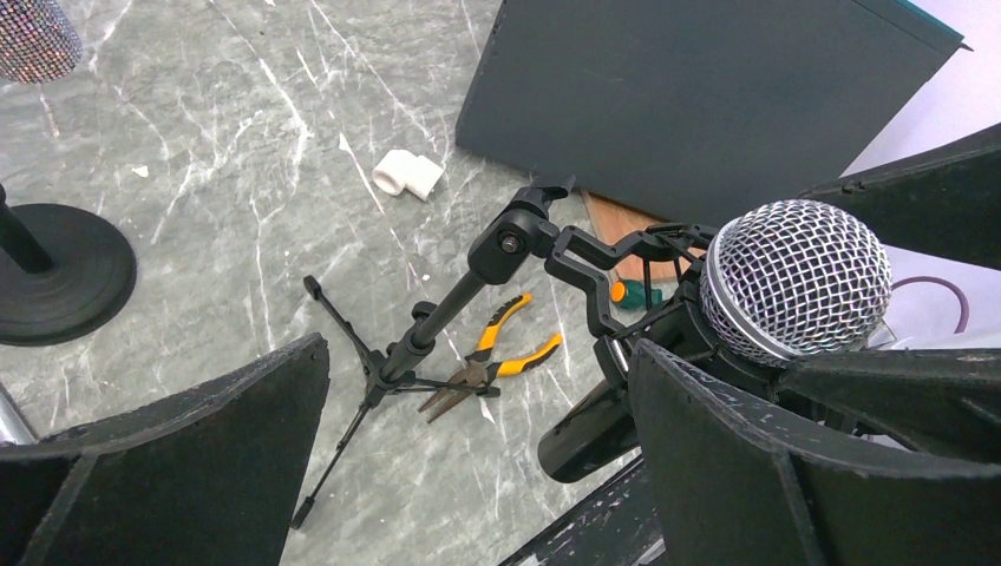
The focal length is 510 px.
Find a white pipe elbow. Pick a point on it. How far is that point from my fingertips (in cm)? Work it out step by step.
Where the fingertips would meet: at (478, 346), depth ≈ 14.9 cm
White pipe elbow: at (406, 176), depth ≈ 50.2 cm
Ahead = object depth - fingertip depth = 50.2 - 14.9 = 35.3 cm
Right of the fingertips ≈ -8.5 cm
Down from the fingertips ≈ -12.6 cm
Distance = √(ahead² + right² + down²) = √(35.3² + (-8.5)² + (-12.6)²) = 38.4 cm
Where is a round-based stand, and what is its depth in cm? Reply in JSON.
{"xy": [52, 271], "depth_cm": 36.2}
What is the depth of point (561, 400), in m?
0.506
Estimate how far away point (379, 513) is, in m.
0.403
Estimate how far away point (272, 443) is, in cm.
11.0
